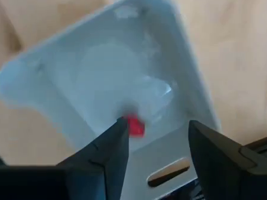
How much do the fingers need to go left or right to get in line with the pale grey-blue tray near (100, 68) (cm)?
Maybe 6.1 cm to the left.
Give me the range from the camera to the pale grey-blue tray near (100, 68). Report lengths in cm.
Depth: 22.3 cm.
